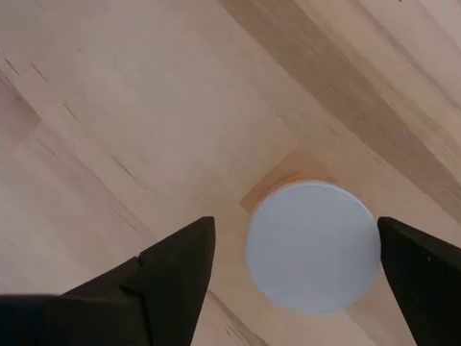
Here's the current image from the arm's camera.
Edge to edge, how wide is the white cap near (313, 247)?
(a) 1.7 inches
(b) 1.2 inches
a
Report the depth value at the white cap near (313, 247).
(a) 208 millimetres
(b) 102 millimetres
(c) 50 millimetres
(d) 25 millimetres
b
